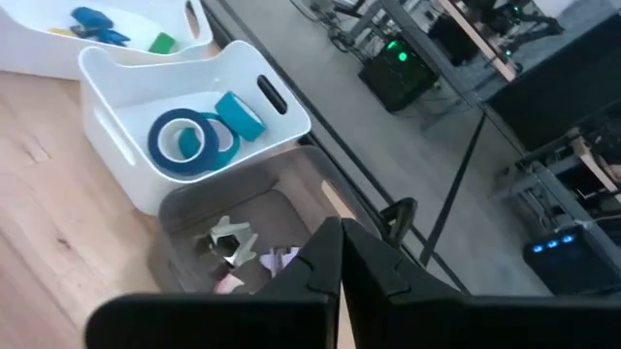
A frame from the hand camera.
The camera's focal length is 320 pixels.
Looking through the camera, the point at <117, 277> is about 249 millimeters away.
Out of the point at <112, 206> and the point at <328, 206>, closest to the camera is the point at <112, 206>.
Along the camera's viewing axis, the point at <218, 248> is 306 millimeters out.
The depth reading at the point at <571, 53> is 3318 millimeters.
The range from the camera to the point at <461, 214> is 2588 millimeters.
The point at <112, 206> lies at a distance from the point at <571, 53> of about 4422 millimeters.
